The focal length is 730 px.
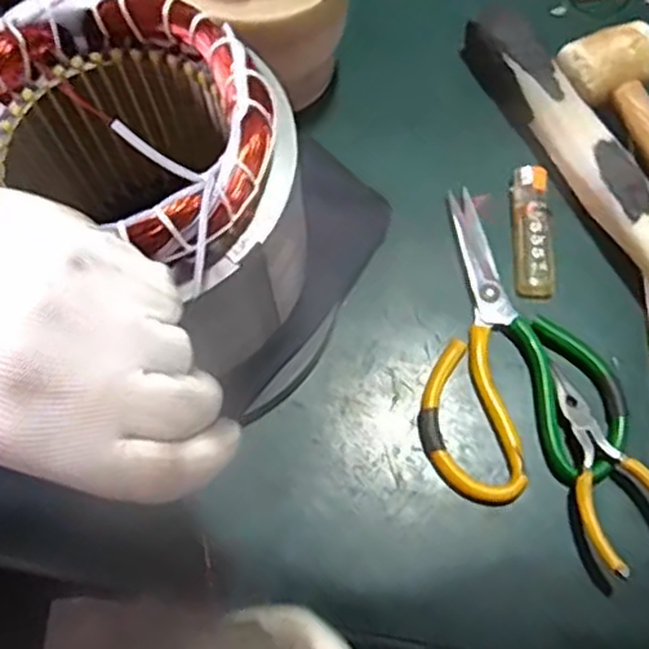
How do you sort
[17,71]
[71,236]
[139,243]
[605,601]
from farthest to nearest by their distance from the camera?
[605,601]
[17,71]
[139,243]
[71,236]

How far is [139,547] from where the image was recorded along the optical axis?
40.3cm

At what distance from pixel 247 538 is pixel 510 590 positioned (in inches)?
5.71

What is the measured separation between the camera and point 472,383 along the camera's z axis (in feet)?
1.404

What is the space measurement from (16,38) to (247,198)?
0.417ft

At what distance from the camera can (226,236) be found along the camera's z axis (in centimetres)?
30.4

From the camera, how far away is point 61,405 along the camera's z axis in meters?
0.224

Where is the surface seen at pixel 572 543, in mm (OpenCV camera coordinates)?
(135, 120, 399)

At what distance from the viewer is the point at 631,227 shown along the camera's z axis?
430mm

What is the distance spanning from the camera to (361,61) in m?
0.516

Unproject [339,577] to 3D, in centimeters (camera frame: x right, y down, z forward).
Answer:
(0.8, 13.6, 39.4)

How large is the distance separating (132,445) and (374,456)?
0.206 metres

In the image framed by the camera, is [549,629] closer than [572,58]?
Yes

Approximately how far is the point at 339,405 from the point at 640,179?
0.226 meters

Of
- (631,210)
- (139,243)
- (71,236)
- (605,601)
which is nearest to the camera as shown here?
(71,236)

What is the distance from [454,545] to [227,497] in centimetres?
12.8

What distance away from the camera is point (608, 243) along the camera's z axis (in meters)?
0.451

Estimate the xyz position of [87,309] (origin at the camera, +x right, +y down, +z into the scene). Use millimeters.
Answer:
(-75, -5, 232)

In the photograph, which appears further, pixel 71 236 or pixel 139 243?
pixel 139 243

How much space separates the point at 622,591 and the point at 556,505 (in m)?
0.053

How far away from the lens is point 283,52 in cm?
43.2

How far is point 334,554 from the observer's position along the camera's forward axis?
399mm
